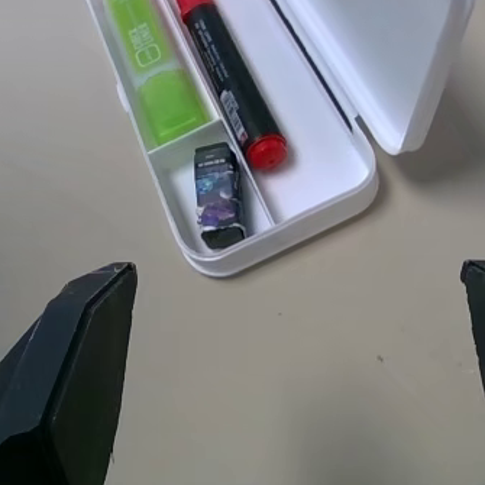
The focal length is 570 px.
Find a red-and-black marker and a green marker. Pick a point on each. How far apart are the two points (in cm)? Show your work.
Red-and-black marker: pixel (246, 112), depth: about 24.0 cm
Green marker: pixel (173, 109), depth: about 25.4 cm
Difference across the image: about 3.3 cm
Depth difference = 25.4 - 24.0 = 1.4 cm
Distance = sqrt(difference across the image^2 + depth difference^2) = sqrt(3.3^2 + 1.4^2) = 3.6 cm
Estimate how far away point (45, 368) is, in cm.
8.3
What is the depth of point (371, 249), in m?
0.222
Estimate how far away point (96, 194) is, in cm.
26.1
